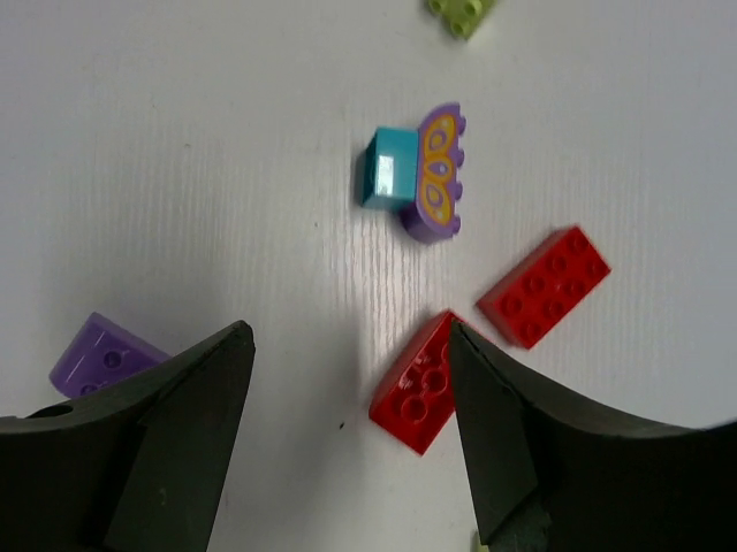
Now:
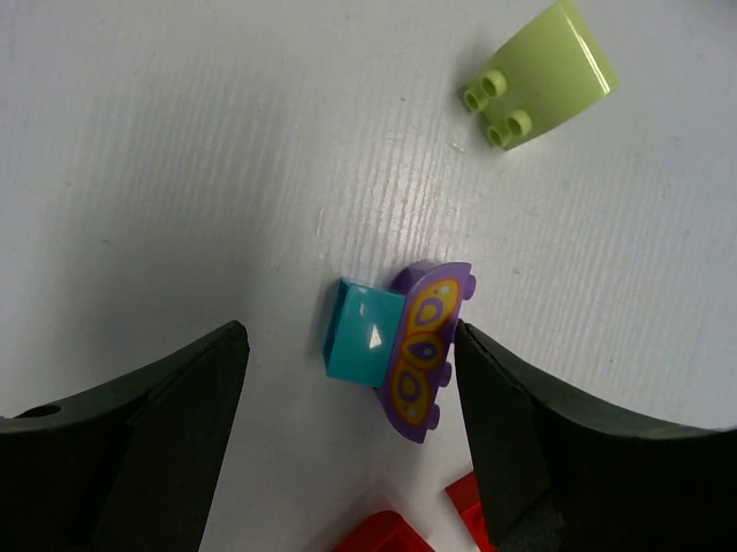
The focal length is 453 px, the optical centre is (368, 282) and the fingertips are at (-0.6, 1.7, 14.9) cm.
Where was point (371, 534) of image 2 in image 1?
[423, 334]
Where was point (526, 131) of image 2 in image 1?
[479, 12]
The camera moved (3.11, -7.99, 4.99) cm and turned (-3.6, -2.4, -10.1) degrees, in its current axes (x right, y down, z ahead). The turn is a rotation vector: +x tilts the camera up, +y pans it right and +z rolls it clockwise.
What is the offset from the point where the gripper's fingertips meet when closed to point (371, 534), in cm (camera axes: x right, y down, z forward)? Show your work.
Same point in image 1: (423, 334)
Lens distortion: small
With the camera's turn undone = (423, 334) rotated by (3.6, 2.4, 10.1) degrees = (434, 316)
Parallax in y = 316 - 534 = -218 px
Pixels from centre = 316 - 282 = 34 px
Depth = (focal length × move down - pixels from centre × move ahead) / parallax = (453 × (-7.99) - 34 × 4.99) / (-218) = (-3619.47 - 169.66) / (-218) = -3789.13 / (-218) = 17.4 cm
Right of the camera = (x - centre x) × depth / focal length = (371 - 368) × 17.4 / 453 = 0.1 cm
Down from the camera = (y - centre y) × depth / focal length = (534 - 282) × 17.4 / 453 = 9.7 cm
From the fingertips = (right, down, depth) - fingertips = (0.1, 9.7, 17.4) - (-0.6, 1.7, 14.9) = (0.7, 8.0, 2.5) cm
Is that point where the fingertips would close? no
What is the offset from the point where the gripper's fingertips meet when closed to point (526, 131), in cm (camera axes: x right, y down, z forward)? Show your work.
Same point in image 1: (479, 12)
Lens distortion: small
With the camera's turn undone = (479, 12) rotated by (3.6, 2.4, 10.1) degrees = (555, -5)
Parallax in y = -5 - 131 = -136 px
Pixels from centre = -5 - 282 = -287 px
Depth = (focal length × move down - pixels from centre × move ahead) / parallax = (453 × (-7.99) - (-287) × 4.99) / (-136) = (-3619.47 - (-1432.13)) / (-136) = -2187.34 / (-136) = 16.1 cm
Right of the camera = (x - centre x) × depth / focal length = (526 - 368) × 16.1 / 453 = 5.6 cm
Down from the camera = (y - centre y) × depth / focal length = (131 - 282) × 16.1 / 453 = -5.4 cm
From the fingertips = (right, down, depth) - fingertips = (5.6, -5.4, 16.1) - (-0.6, 1.7, 14.9) = (6.2, -7.1, 1.2) cm
Is that point where the fingertips would close? no
